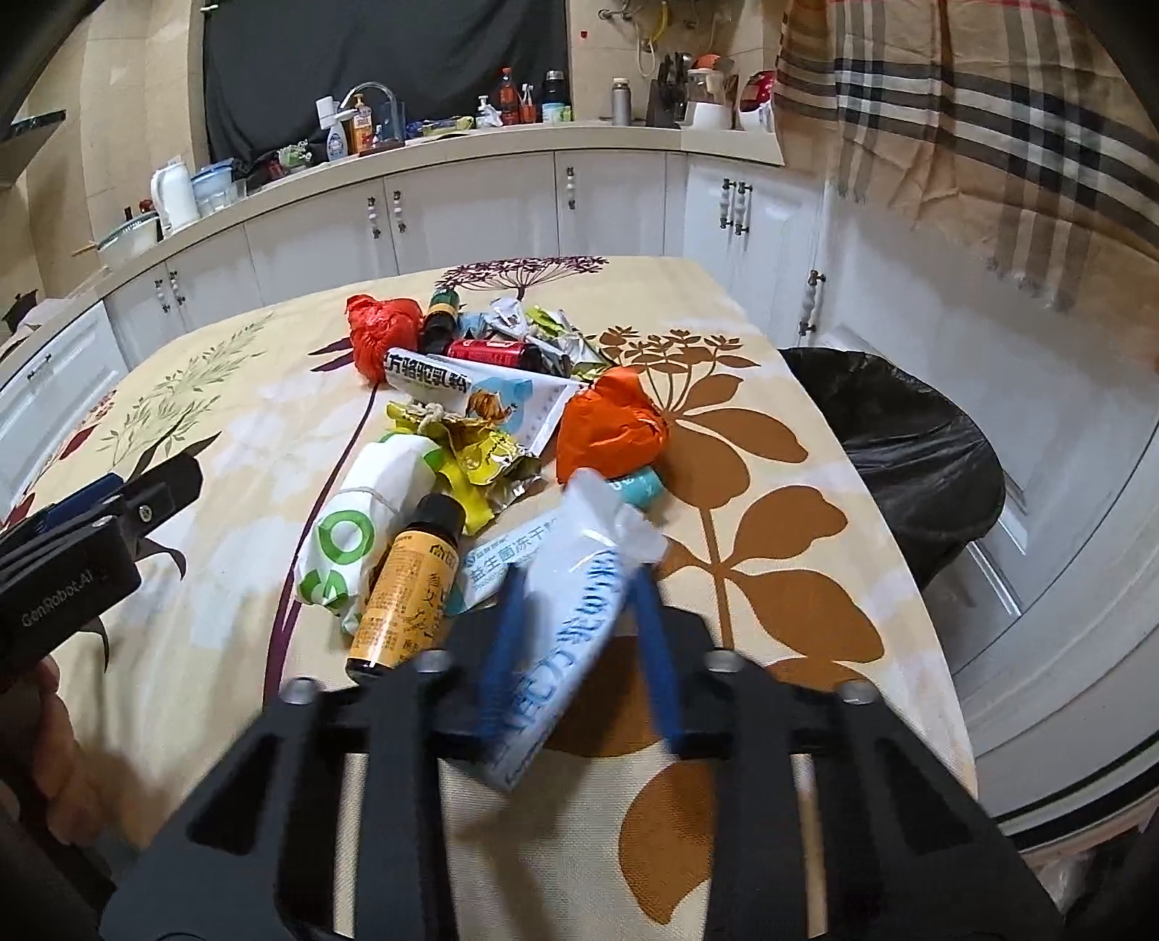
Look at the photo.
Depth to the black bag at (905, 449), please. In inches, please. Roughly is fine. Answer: 15 in
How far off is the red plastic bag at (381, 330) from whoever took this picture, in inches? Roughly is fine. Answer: 9 in
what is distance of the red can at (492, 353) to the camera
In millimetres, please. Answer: 229 mm
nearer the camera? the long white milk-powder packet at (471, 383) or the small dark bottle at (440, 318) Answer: The long white milk-powder packet
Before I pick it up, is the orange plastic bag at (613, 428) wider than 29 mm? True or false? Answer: True
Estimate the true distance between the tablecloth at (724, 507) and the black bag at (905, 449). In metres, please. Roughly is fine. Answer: 0.36 m
